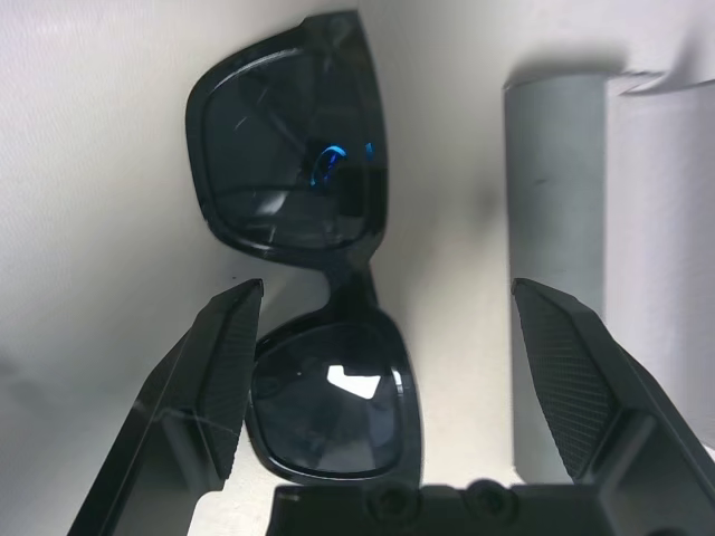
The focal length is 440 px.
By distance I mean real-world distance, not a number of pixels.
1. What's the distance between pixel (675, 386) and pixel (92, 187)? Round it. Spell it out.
twenty-four centimetres
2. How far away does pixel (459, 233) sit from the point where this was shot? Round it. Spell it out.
sixteen centimetres
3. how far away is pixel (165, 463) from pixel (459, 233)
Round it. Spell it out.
twelve centimetres
